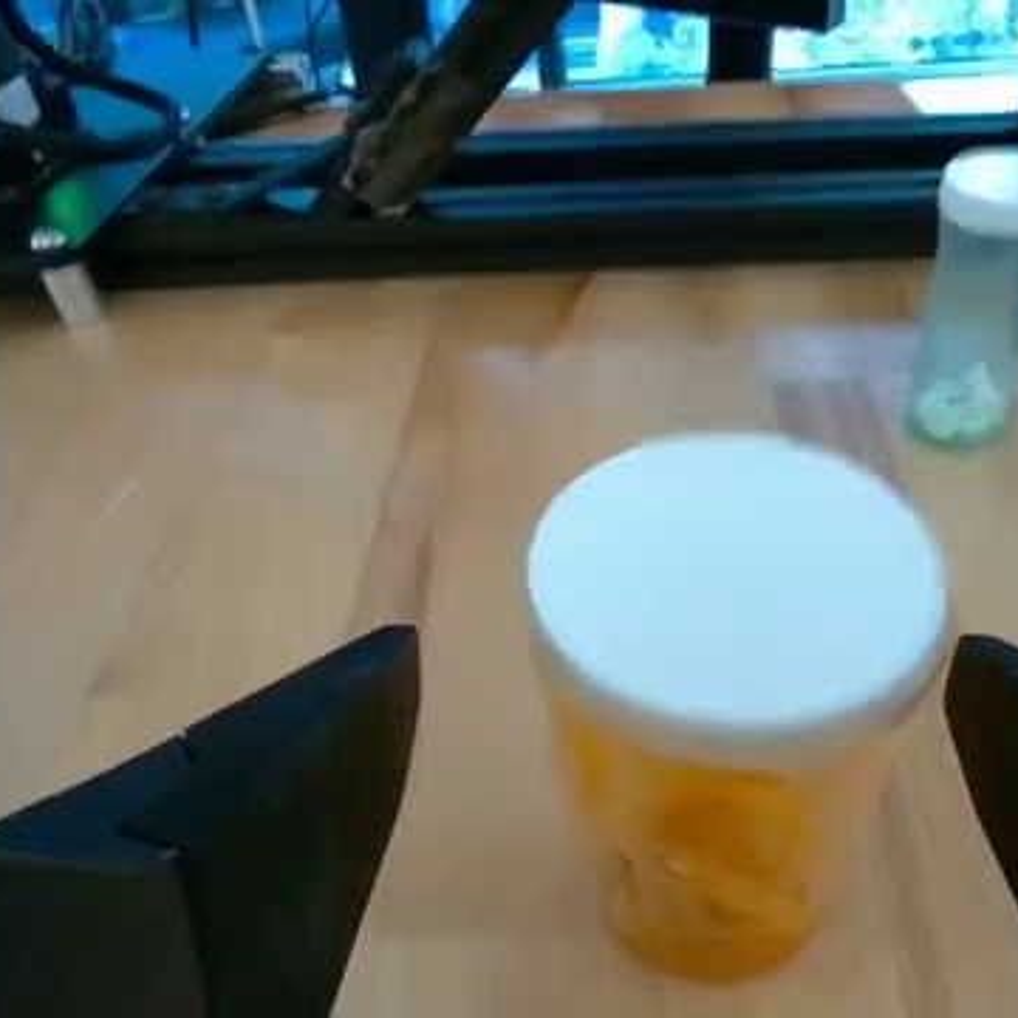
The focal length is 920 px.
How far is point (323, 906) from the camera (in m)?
0.081
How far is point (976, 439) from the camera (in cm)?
21.8
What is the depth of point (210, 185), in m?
0.286
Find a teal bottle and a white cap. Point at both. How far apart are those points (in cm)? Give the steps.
Teal bottle: pixel (991, 292), depth ≈ 19.2 cm
White cap: pixel (736, 711), depth ≈ 8.7 cm
Offset in the image plane ≈ 9.5 cm
Depth offset = 19.2 - 8.7 = 10.5 cm
Straight-line distance = √(offset in the image plane² + depth offset²) = √(9.5² + 10.5²) = 14.2 cm
